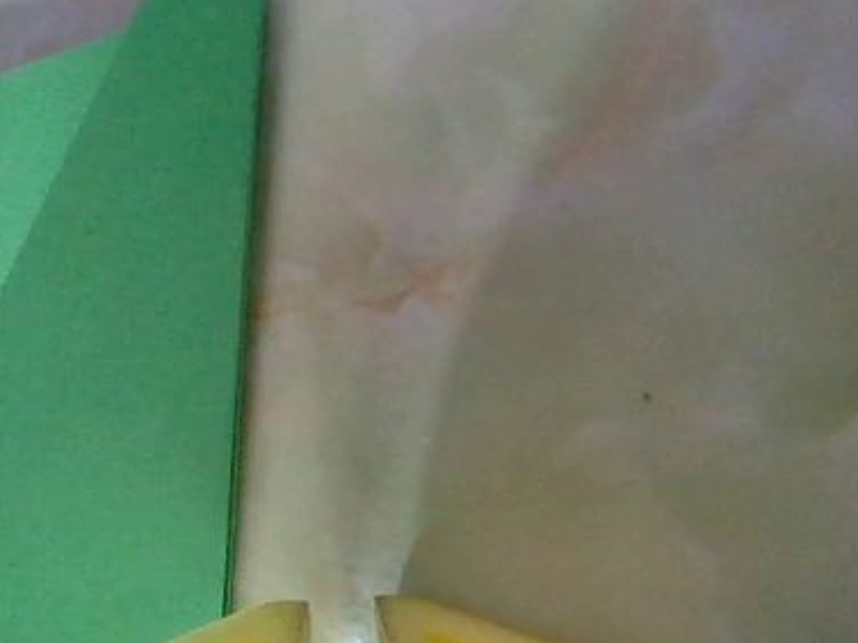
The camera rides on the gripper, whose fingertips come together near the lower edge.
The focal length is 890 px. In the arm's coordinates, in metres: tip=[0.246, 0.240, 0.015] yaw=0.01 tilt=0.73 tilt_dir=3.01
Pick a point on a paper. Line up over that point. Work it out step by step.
Paper: pixel (69, 427)
Going straight down, the gripper lands at: (363, 622)
Error right in the image ≈ -0.039 m
Error up in the image ≈ 0.014 m
Image right, in the arm's axes = (cos(yaw), sin(yaw)) = (cos(0.01), sin(0.01)) = (1.000, 0.010)
Image up, in the arm's axes = (-sin(yaw), cos(yaw)) = (-0.010, 1.000)
Move = error right × image right + error up × image up = -0.039 × (1.000, 0.010) + 0.014 × (-0.010, 1.000) = (-0.039, 0.014) m
New position = tip + move = (0.246, 0.240) + (-0.039, 0.014) = (0.207, 0.254) m
Distance to move = √((-0.039)² + 0.014²) = 0.041 m
Lined up to begin with (within 0.02 m)? 0.041 ≥ 0.02, so no
